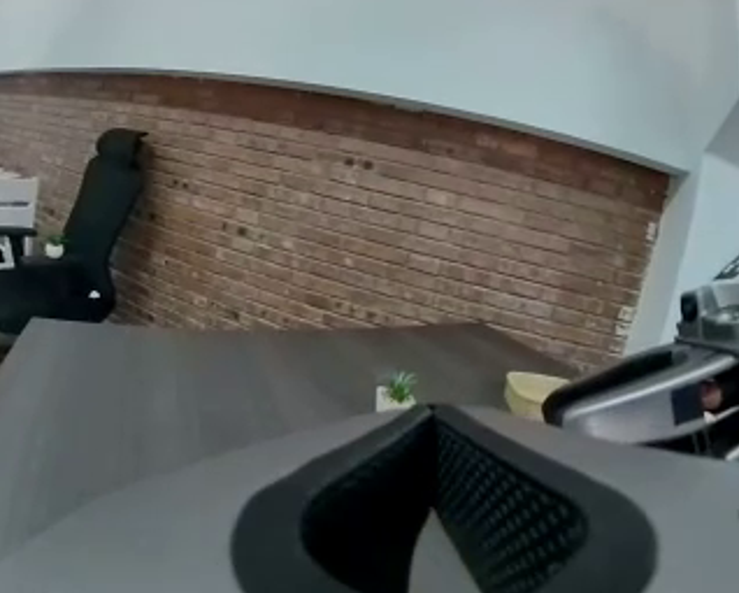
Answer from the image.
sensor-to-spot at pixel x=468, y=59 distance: 0.89 m
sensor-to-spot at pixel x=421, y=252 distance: 1.20 m
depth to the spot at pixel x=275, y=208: 1.32 m
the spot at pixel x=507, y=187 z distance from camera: 1.07 m
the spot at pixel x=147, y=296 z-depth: 1.59 m
